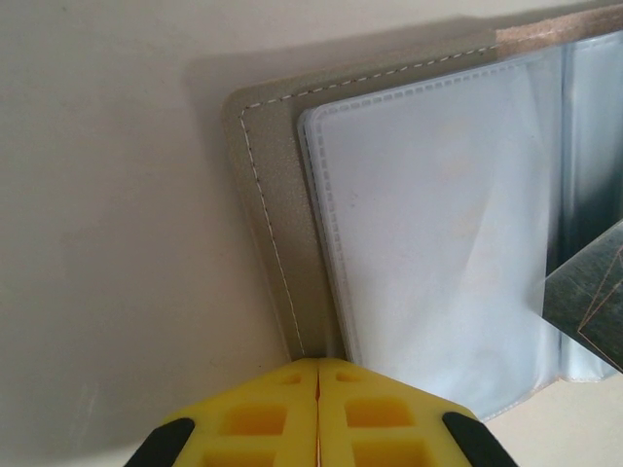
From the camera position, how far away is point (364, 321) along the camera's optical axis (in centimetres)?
8.8

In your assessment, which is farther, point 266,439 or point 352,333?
point 352,333

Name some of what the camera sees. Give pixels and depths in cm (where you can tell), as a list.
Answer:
- card holder [273, 195]: 7.5 cm
- black card [589, 297]: 9.6 cm
- table [97, 243]: 7.2 cm
- clear pocket sheet [438, 243]

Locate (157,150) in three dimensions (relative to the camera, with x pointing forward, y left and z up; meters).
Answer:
(0.070, 0.028, 0.015)

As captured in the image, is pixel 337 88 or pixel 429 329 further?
pixel 429 329

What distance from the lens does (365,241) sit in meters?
0.082

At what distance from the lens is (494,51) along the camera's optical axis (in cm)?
8.0

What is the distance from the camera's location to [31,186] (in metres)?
0.066

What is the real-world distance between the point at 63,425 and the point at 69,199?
4.9 cm

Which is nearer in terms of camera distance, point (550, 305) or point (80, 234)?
point (80, 234)

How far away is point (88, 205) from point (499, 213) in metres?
0.089

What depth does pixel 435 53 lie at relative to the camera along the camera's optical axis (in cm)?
7.6

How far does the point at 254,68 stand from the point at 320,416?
0.062 m

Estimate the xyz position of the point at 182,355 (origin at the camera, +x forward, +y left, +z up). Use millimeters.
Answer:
(83, 28, -27)

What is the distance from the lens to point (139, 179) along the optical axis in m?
0.071

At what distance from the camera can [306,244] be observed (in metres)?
0.079

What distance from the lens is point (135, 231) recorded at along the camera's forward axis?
0.073 m

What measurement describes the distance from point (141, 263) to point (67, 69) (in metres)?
0.036
